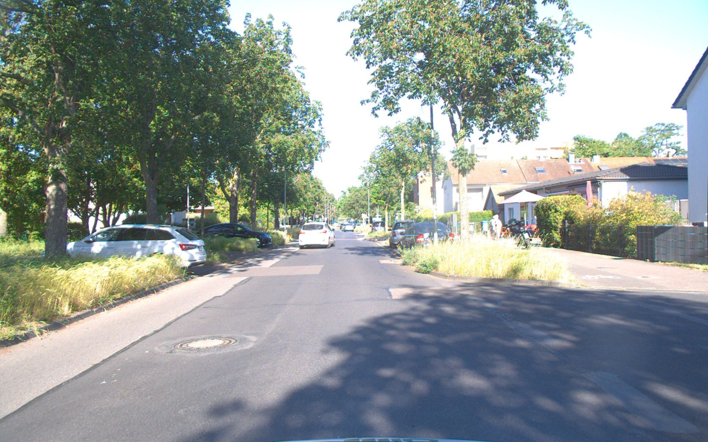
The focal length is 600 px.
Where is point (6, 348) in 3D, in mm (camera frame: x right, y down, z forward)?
(-4604, 1632, 7753)

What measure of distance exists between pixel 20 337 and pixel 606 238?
19.6 meters

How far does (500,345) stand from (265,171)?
143 feet

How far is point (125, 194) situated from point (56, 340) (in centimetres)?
3061

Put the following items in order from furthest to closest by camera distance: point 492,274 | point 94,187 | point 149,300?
point 94,187 > point 492,274 > point 149,300

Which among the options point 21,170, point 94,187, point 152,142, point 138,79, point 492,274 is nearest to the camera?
point 492,274

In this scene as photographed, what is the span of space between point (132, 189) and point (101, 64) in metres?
26.6

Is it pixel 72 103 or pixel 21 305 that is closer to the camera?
pixel 21 305

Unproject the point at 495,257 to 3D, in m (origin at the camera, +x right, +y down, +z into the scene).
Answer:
(3.50, 0.98, 15.30)

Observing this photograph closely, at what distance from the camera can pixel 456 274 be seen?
15.9 metres

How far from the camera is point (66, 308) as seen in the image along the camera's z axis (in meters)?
10.0

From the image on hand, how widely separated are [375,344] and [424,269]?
1077 cm

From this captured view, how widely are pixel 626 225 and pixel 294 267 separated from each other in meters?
11.5

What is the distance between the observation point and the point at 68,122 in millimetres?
15324

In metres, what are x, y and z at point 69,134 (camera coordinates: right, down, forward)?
(-7.74, -2.10, 15.87)

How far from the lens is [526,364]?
609cm

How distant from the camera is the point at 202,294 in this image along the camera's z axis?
42.9 ft

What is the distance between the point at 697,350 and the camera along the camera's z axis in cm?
667

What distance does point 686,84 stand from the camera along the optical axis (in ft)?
91.9

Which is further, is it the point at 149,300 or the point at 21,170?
the point at 21,170

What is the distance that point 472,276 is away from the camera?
50.1ft

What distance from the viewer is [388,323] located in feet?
28.2

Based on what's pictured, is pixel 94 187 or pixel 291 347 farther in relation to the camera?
pixel 94 187
